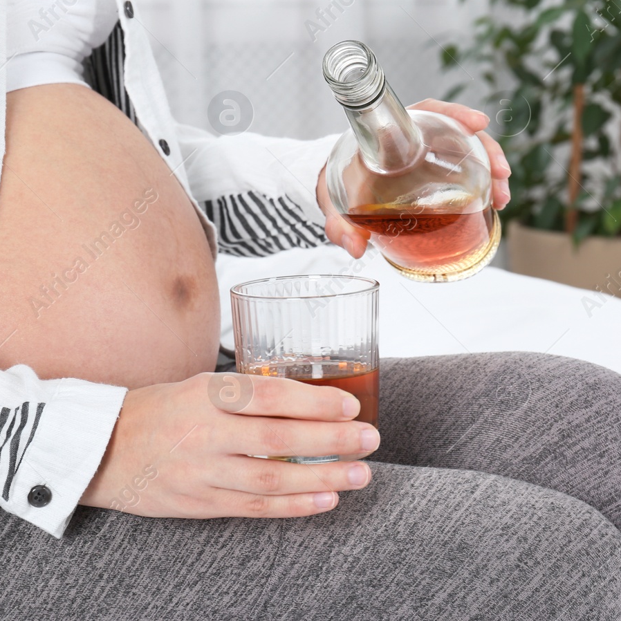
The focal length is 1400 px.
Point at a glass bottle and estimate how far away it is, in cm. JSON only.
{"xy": [409, 175], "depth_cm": 88.0}
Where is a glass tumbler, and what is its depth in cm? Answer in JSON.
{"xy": [311, 335], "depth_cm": 79.4}
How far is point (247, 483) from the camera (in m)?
0.756
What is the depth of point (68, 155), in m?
0.978
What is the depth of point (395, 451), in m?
0.980
